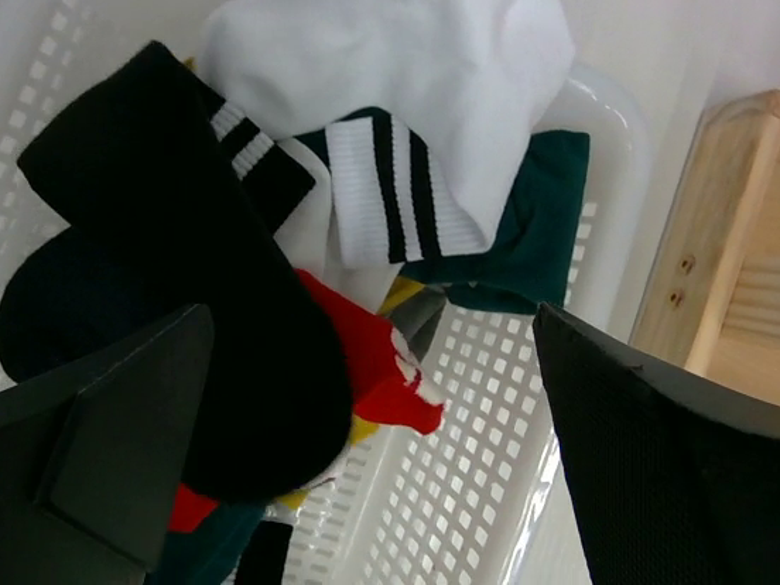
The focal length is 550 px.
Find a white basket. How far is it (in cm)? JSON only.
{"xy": [438, 507], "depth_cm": 27.4}
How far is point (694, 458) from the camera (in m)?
0.07
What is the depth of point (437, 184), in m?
0.24
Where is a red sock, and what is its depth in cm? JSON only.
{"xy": [392, 390], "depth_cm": 22.4}
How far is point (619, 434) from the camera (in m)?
0.10
